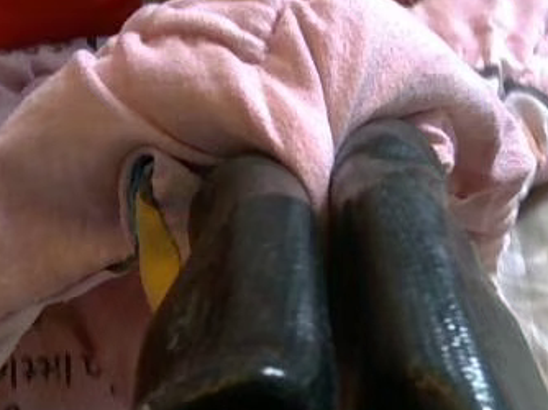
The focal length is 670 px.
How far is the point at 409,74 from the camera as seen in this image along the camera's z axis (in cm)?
10.1

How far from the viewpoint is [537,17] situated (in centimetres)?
49.8

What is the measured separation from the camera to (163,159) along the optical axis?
3.75 inches

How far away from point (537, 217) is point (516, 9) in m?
0.170

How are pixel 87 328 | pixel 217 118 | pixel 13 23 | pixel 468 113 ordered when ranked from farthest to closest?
pixel 13 23
pixel 87 328
pixel 468 113
pixel 217 118

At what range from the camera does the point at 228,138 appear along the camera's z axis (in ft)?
0.289

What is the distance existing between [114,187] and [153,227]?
0.012 metres

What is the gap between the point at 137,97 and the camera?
9.6 cm

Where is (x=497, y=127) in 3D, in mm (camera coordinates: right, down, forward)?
(41, -14, 121)

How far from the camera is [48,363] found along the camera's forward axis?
353 mm

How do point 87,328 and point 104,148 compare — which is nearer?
point 104,148

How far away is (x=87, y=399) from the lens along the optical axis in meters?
0.347

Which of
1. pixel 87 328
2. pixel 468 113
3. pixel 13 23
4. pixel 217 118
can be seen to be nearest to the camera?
pixel 217 118

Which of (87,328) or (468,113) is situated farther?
(87,328)

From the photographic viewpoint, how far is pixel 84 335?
14.19 inches

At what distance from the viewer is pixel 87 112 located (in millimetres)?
101

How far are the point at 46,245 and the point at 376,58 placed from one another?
0.068 m

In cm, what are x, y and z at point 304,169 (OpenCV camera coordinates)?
(0.4, -0.4, 8.2)

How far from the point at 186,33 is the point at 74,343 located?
11.59 inches

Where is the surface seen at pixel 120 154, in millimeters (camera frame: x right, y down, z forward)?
(-23, -7, 101)

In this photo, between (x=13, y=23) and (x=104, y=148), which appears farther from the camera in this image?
(x=13, y=23)

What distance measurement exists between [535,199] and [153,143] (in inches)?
16.38

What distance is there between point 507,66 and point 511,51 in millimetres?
18
